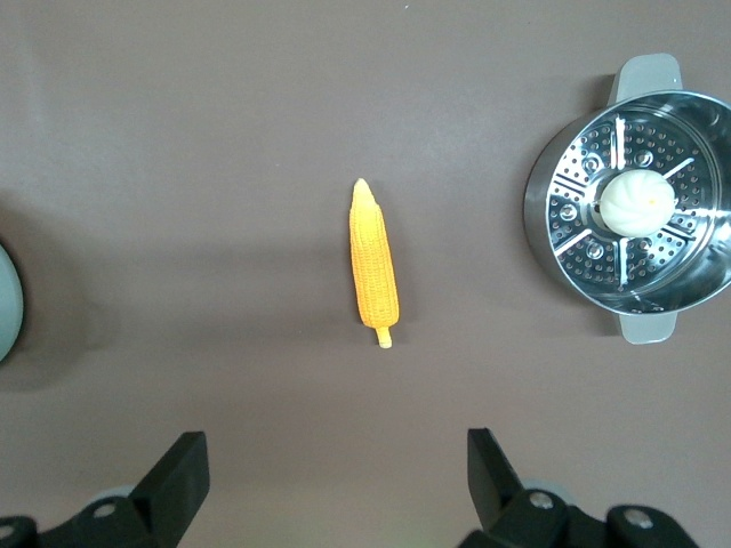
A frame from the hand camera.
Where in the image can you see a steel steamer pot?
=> (547, 210)
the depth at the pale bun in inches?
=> About 19.7 inches.
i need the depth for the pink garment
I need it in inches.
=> No pink garment visible.
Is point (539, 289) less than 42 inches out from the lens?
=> Yep.
